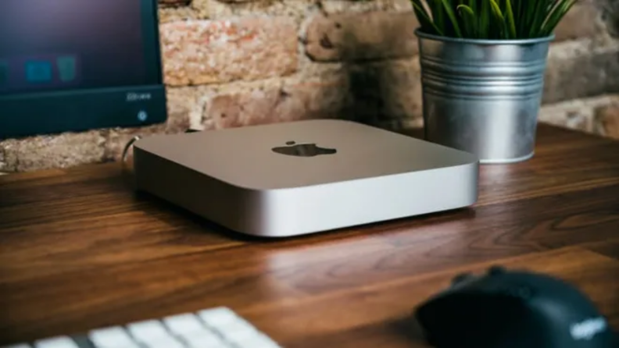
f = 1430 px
How long is the rim of metal pot please?
=> 11.2 cm
Give me the width of the galvanized metal bucket, please.
=> 12.5 cm
At what distance from the camera does the apple logo appear?
=> 106.9 cm
depth from camera for the rim of metal pot
=> 112.9 cm
